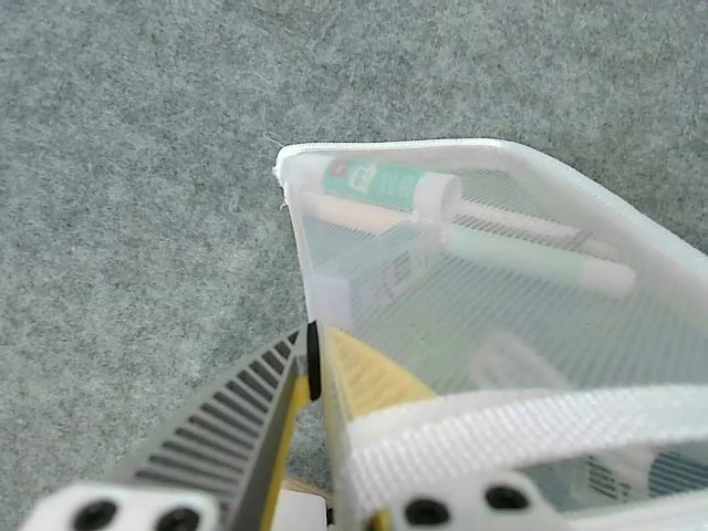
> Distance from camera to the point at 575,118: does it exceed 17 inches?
No.
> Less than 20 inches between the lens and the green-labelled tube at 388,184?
Yes.
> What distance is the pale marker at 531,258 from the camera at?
About 7.9 inches.
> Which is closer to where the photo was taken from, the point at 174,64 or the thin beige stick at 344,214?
The thin beige stick at 344,214.
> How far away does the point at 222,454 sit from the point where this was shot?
About 2.7 inches.
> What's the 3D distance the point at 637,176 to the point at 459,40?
About 4.7 inches.
